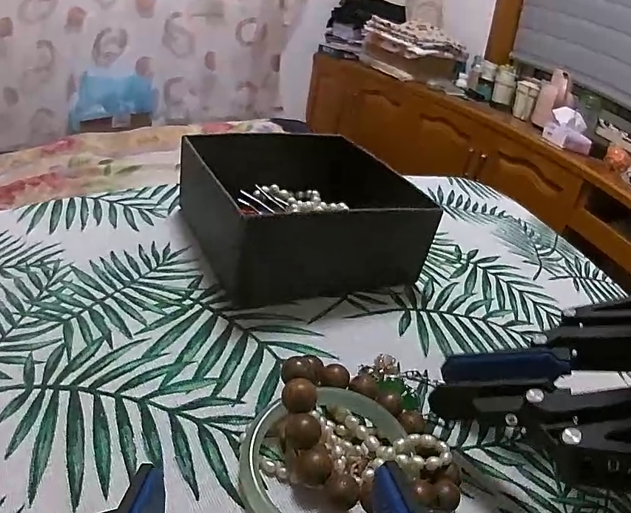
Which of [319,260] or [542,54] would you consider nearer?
[319,260]

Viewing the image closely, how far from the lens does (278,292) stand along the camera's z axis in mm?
246

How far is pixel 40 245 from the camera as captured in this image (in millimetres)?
262

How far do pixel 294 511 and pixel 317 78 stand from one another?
2.305m

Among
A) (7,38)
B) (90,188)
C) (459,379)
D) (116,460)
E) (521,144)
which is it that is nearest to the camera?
(116,460)

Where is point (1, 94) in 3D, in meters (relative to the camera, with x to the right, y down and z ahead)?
(-1.279, -0.780, 1.527)

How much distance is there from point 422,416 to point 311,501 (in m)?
0.063

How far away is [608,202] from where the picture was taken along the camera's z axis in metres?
1.141

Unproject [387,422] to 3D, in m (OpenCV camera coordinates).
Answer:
(0.031, 0.068, 0.179)

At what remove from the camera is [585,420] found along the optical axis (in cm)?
13.5

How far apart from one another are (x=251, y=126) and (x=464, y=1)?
1.249 meters

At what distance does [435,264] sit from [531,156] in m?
1.160

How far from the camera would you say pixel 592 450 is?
0.117m

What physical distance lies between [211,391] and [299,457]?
0.055 m

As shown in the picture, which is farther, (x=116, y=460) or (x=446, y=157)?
(x=446, y=157)

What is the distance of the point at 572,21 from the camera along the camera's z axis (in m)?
1.456

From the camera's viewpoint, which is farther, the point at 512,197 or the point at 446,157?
the point at 446,157

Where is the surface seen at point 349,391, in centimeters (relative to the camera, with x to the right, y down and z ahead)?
(1.5, 5.6, 18.5)

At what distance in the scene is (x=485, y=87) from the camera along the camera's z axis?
1726 mm

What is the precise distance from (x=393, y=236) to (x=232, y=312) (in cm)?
10.0

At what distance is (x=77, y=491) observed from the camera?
13.4 centimetres

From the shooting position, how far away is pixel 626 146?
1310 mm

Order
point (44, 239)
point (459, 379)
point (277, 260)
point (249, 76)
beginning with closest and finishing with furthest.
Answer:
point (459, 379) < point (277, 260) < point (44, 239) < point (249, 76)
